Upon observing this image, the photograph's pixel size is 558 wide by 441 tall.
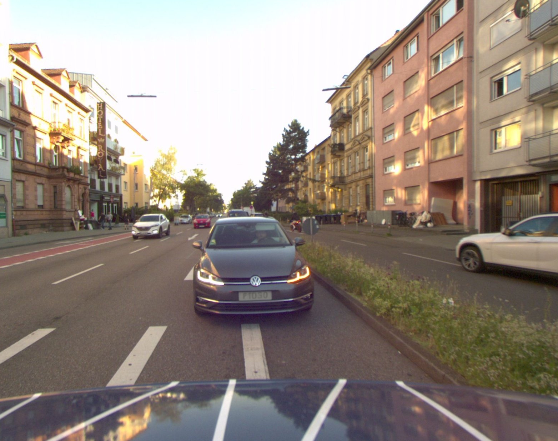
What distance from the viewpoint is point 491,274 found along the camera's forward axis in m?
8.39

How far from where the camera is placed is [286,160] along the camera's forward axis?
47391 millimetres

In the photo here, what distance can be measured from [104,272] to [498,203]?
20.7 m

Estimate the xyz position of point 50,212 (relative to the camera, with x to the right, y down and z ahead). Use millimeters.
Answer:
(-19818, -652, 25438)

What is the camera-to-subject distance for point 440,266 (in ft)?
34.7

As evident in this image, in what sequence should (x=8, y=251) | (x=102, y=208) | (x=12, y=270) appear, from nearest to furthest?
(x=12, y=270)
(x=8, y=251)
(x=102, y=208)

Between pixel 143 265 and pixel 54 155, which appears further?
pixel 54 155

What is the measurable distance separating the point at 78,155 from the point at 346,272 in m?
33.1

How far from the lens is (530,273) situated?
295 inches

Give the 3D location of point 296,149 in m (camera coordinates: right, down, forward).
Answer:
(1.96, -10.24, 47.60)

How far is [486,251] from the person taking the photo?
8.56 meters

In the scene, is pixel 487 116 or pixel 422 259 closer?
pixel 422 259

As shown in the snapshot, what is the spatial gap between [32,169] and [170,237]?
42.3 ft

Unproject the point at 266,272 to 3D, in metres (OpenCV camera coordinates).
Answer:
(-0.22, 0.72, 4.49)

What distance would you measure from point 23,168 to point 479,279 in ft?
91.2

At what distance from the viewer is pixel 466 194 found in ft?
68.5

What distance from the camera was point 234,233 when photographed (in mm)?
5908

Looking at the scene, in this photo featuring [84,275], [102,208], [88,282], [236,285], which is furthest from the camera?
[102,208]

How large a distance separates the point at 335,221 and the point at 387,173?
25.9ft

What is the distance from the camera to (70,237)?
74.2ft

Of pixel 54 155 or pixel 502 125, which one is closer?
pixel 502 125

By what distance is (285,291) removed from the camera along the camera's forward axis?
419 cm

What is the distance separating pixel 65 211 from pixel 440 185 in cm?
2971
